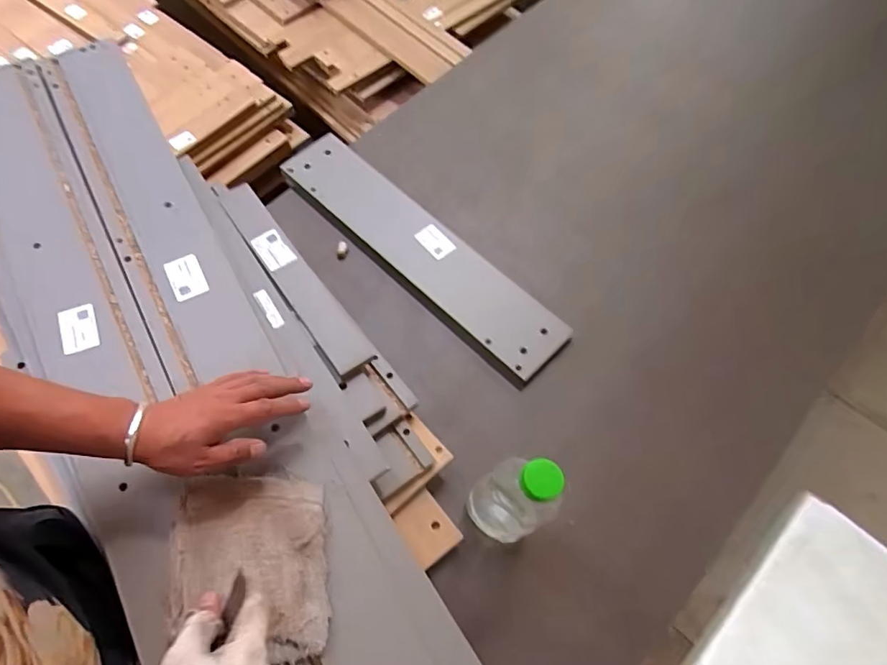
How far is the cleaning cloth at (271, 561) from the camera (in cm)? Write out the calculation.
Edges: (274, 475), (274, 664)
True size ≈ 18.5 cm
Apparent size = 664 − 475 = 189 px
Focal length ≈ 510 px
Distance = focal length × true size ÷ apparent size = 510 × 18.5 ÷ 189 = 49.9 cm
